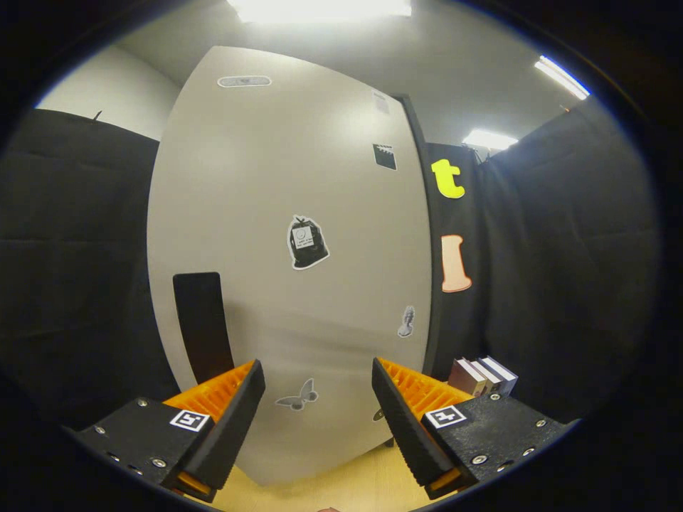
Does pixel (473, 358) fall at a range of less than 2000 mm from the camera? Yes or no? yes
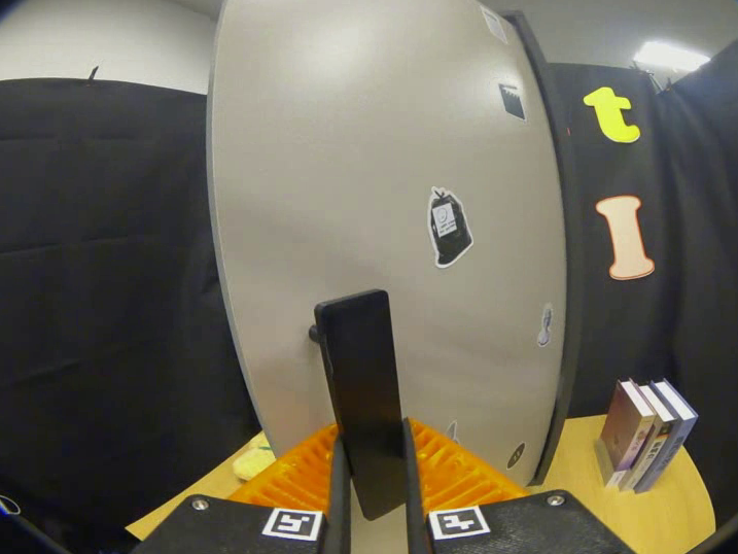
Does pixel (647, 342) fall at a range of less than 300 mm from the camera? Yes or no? no
